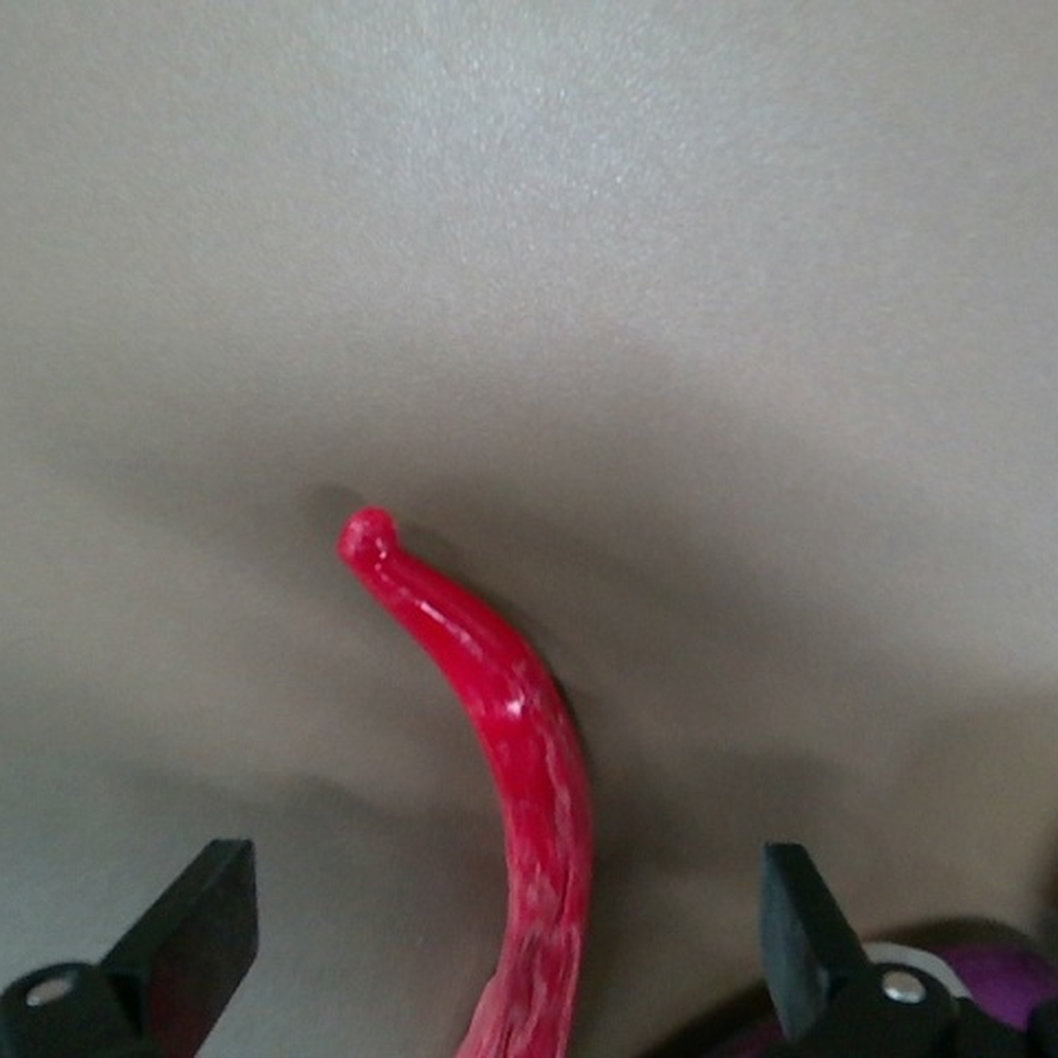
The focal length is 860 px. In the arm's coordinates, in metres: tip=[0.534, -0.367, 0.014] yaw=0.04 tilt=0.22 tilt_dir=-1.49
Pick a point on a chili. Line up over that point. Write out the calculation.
Chili: pixel (514, 770)
Going straight down, the gripper lands at: (512, 845)
Error right in the image ≈ 0.002 m
Error up in the image ≈ 0.016 m
Image right, in the arm's axes = (cos(yaw), sin(yaw)) = (cos(0.04), sin(0.04)) = (0.999, 0.040)
Image up, in the arm's axes = (-sin(yaw), cos(yaw)) = (-0.040, 0.999)
Move = error right × image right + error up × image up = 0.002 × (0.999, 0.040) + 0.016 × (-0.040, 0.999) = (0.001, 0.016) m
Goal = tip + move = (0.534, -0.367) + (0.001, 0.016) = (0.535, -0.351) m
Distance to move = √(0.001² + 0.016²) = 0.016 m
Lined up before moving (within 0.02 m)? 0.016 < 0.02, so yes
